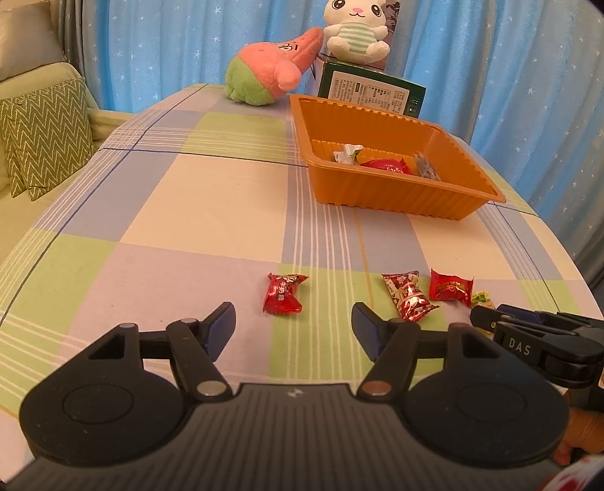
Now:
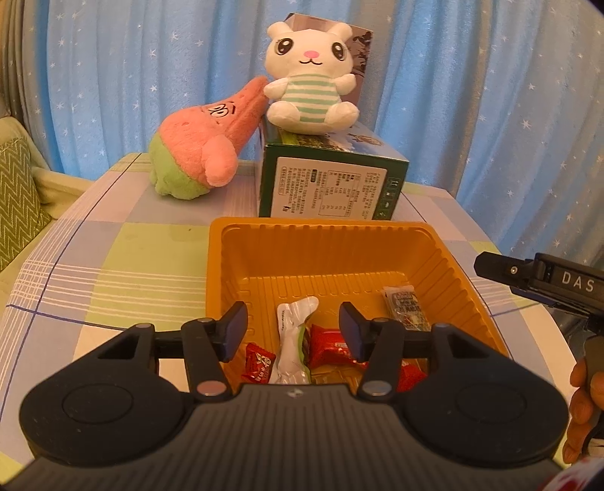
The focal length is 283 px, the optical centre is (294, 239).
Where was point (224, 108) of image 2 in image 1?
[288, 46]
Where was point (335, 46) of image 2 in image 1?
[373, 7]
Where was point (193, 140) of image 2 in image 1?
[267, 60]
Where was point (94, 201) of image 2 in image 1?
[176, 102]
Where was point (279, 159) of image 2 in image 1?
[334, 72]
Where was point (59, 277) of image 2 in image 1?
[153, 133]
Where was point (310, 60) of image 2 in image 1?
[357, 14]
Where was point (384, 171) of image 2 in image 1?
[407, 91]
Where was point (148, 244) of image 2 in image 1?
[230, 121]
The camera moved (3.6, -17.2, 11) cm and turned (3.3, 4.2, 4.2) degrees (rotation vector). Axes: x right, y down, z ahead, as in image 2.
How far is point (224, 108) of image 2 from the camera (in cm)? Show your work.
Same point in image 1: (288, 46)
Lens distortion: too large to triangulate
Depth ≈ 42.4 cm
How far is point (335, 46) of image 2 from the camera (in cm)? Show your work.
Same point in image 1: (373, 7)
Lens distortion: too large to triangulate
Depth ≈ 31.1 cm
